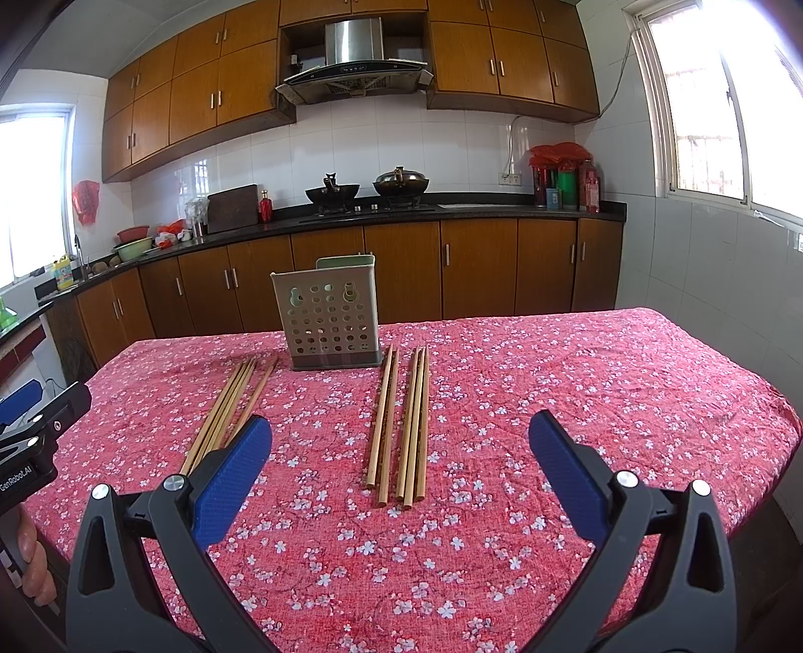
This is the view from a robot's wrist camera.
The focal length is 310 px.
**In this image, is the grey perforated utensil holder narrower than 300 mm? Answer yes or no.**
Yes

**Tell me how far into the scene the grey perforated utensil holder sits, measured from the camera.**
384 mm

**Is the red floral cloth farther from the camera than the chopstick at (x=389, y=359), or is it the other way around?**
The chopstick

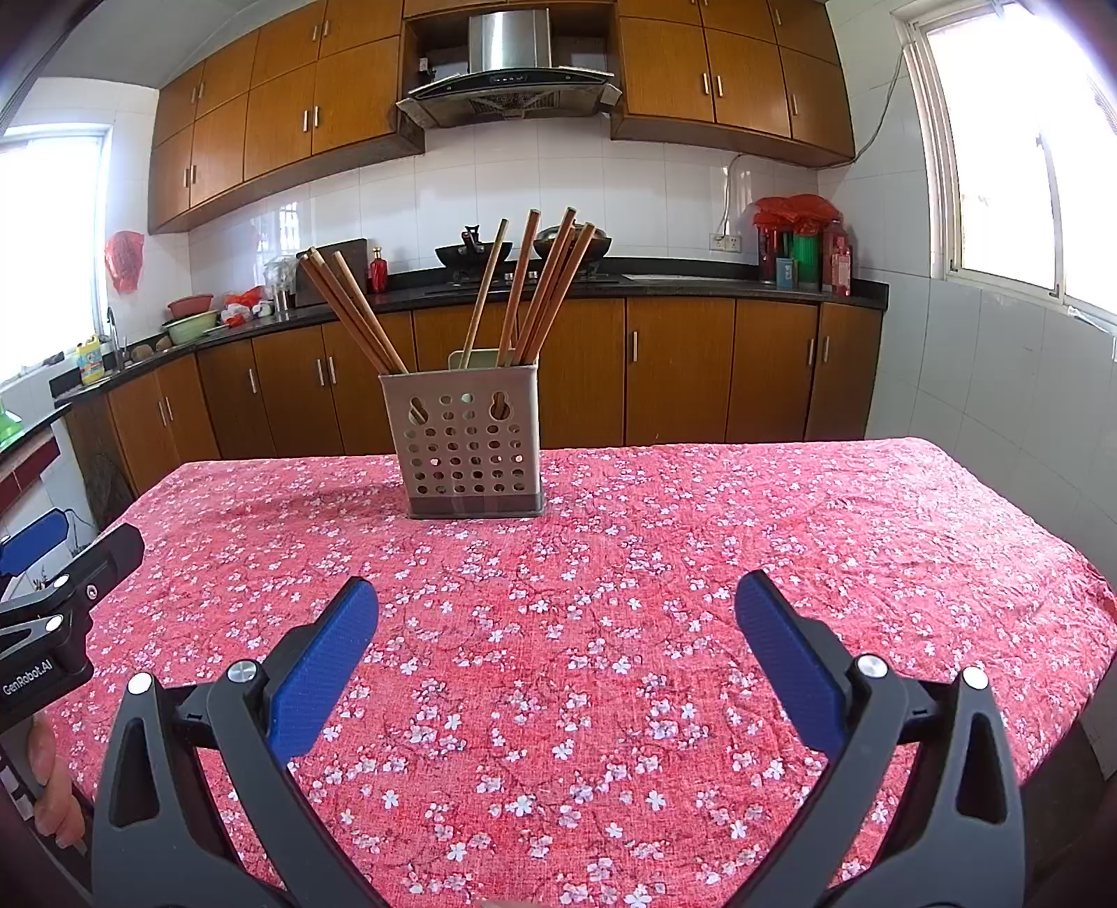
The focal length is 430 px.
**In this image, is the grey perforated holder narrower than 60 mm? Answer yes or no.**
No

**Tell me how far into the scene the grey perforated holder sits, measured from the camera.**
355 mm

